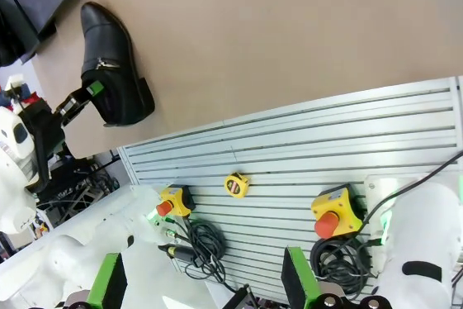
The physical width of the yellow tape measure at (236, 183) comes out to 6 cm.
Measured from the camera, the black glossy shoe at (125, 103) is 52 cm away.
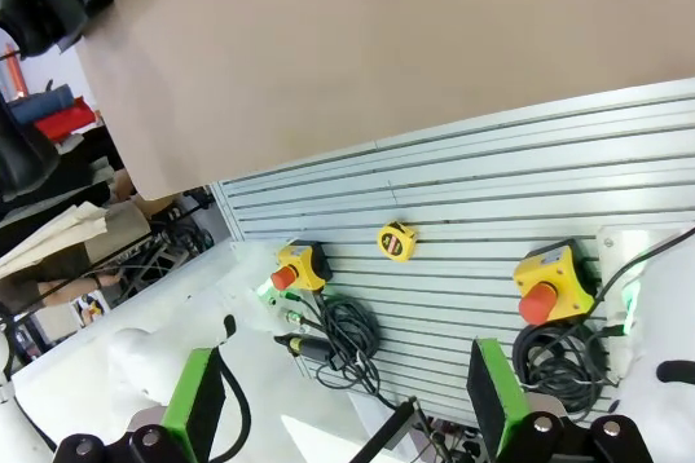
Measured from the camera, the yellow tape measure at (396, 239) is 71 cm away.
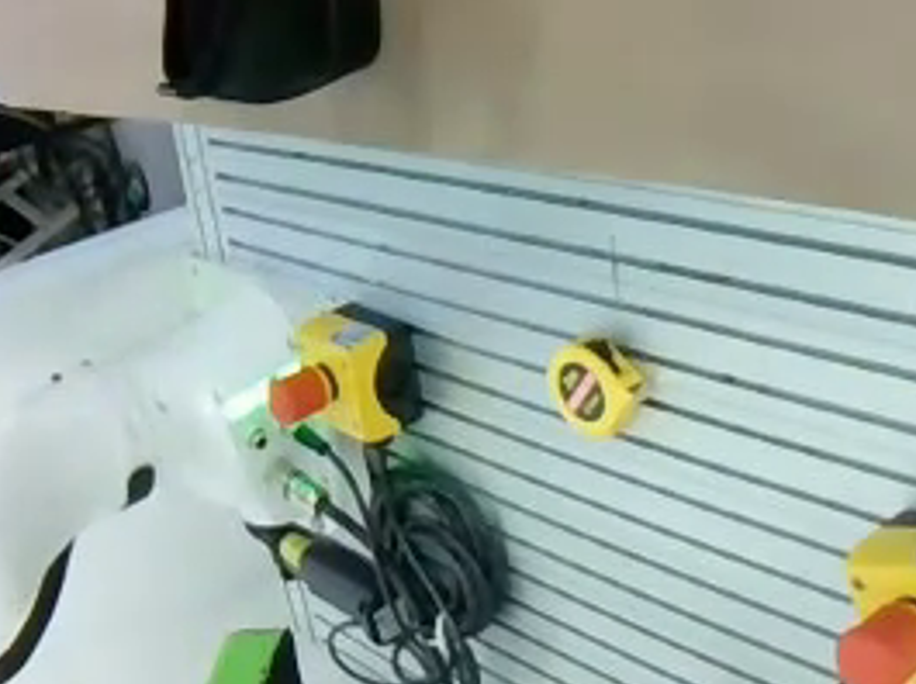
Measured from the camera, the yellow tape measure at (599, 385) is 75 cm away.
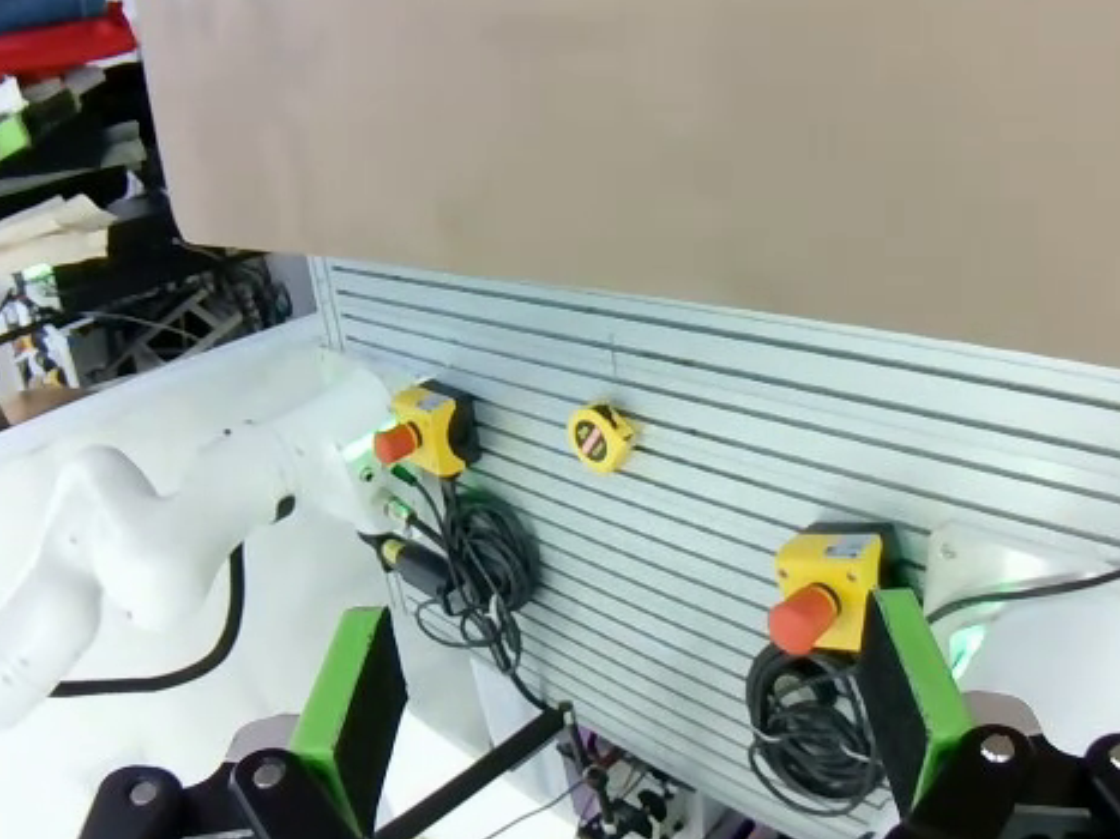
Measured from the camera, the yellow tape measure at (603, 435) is 75 cm away.
